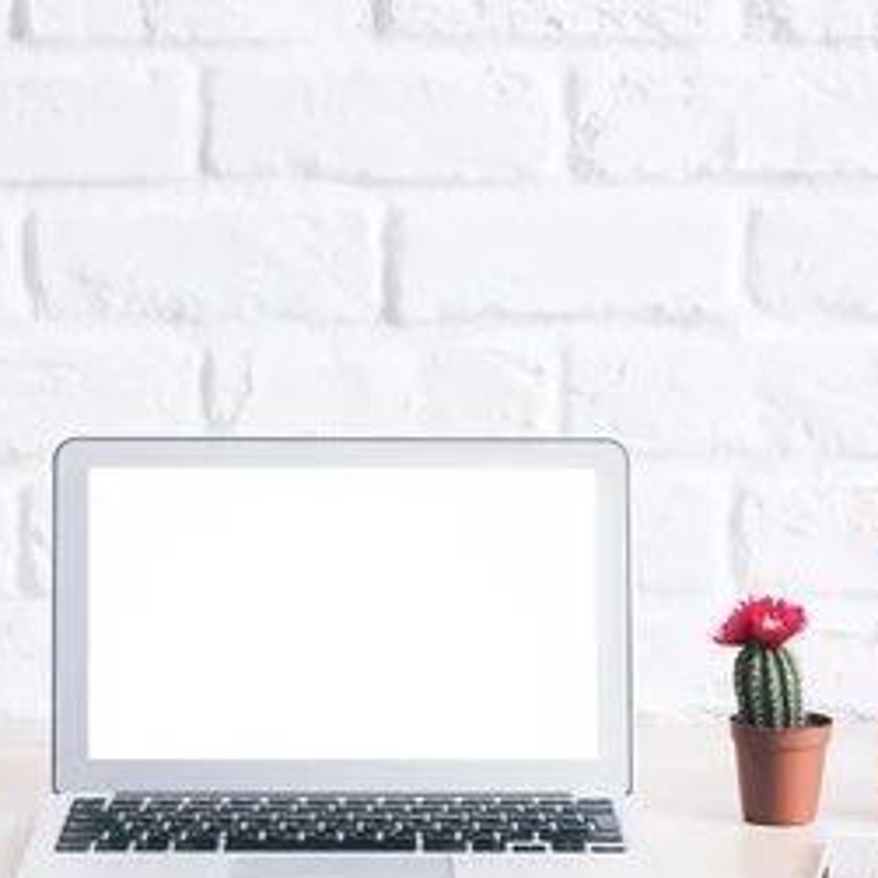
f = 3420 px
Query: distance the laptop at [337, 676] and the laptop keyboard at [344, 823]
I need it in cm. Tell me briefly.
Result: Around 11 centimetres.
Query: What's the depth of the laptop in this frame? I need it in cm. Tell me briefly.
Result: Maybe 179 centimetres.
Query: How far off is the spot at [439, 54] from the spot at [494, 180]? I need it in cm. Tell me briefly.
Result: Straight line: 8 centimetres.
